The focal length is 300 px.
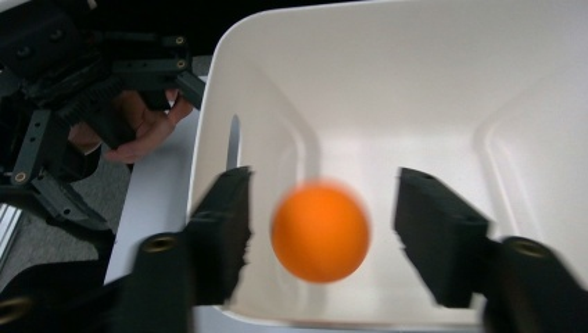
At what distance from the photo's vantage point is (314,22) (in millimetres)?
199

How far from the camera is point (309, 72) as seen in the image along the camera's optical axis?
23.9cm

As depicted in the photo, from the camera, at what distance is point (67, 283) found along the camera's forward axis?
0.466 m

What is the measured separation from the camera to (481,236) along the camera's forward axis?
0.232 feet

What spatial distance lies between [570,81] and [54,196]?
35.5cm

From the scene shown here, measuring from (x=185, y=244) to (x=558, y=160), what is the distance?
0.300m

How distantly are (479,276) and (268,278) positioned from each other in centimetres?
19.2

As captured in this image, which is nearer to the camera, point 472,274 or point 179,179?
point 472,274

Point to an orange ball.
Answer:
(319, 231)

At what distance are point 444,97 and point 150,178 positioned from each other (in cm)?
29.7

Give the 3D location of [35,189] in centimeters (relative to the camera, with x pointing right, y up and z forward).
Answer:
(-14.0, -1.3, 16.3)

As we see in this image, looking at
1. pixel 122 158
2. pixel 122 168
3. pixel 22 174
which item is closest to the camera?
pixel 22 174

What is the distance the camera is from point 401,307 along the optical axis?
0.773ft

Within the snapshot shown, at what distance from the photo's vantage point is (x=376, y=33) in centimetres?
21.1

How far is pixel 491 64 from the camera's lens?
0.235 meters

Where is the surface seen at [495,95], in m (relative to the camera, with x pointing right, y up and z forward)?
(0.178, 0.063, 0.263)

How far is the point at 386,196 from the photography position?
285 millimetres

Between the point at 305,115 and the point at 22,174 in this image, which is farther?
the point at 305,115
